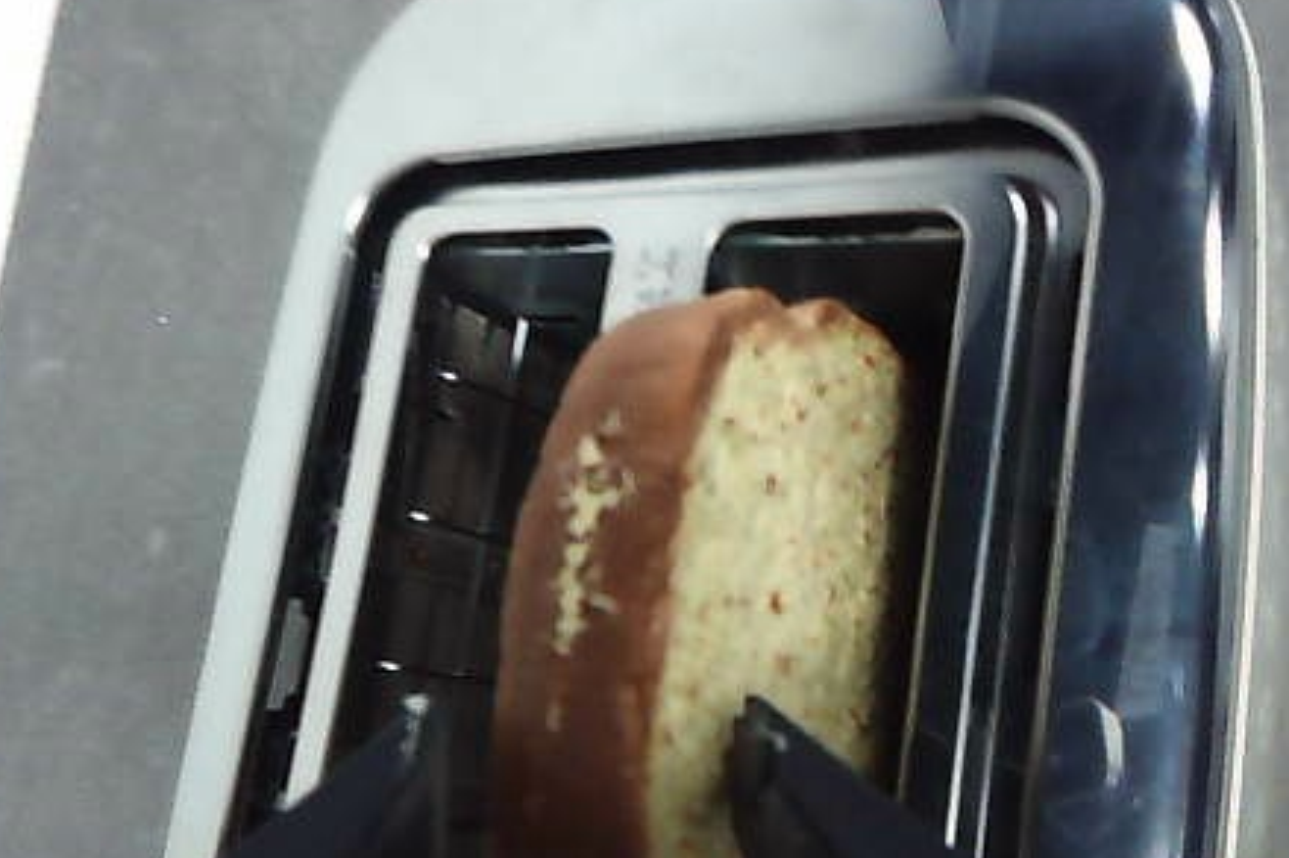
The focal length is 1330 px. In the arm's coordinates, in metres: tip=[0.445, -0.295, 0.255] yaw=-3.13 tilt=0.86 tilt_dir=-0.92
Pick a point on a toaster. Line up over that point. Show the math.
Toaster: at (943, 92)
Where the gripper would land: (602, 795)
Gap right in the picture ≈ 0.021 m
Gap up in the picture ≈ 0.094 m
Picture right, in the arm's axes = (cos(yaw), sin(yaw)) = (cos(-3.13), sin(-3.13)) = (-1.000, -0.012)
Picture up, in the arm's axes = (-sin(yaw), cos(yaw)) = (0.012, -1.000)
Move = gap right · picture right + gap up · picture up = 0.021 · (-1.000, -0.012) + 0.094 · (0.012, -1.000) = (-0.020, -0.094) m
Target = tip + move = (0.445, -0.295) + (-0.020, -0.094) = (0.425, -0.389) m
Length of the move = √((-0.020)² + (-0.094)²) = 0.096 m
Lined up before moving (within 0.02 m)? 0.096 ≥ 0.02, so no
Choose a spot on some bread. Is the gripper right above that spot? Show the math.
Bread: at (703, 524)
Where the gripper would land: (602, 795)
Gap right in the picture ≈ 0.007 m
Gap up in the picture ≈ 0.027 m
Picture right, in the arm's axes = (cos(yaw), sin(yaw)) = (cos(-3.13), sin(-3.13)) = (-1.000, -0.012)
Picture up, in the arm's axes = (-sin(yaw), cos(yaw)) = (0.012, -1.000)
Move = gap right · picture right + gap up · picture up = 0.007 · (-1.000, -0.012) + 0.027 · (0.012, -1.000) = (-0.007, -0.027) m
Target = tip + move = (0.445, -0.295) + (-0.007, -0.027) = (0.438, -0.322) m
Length of the move = √((-0.007)² + (-0.027)²) = 0.028 m
Lined up (within 0.02 m)? 0.028 ≥ 0.02, so no
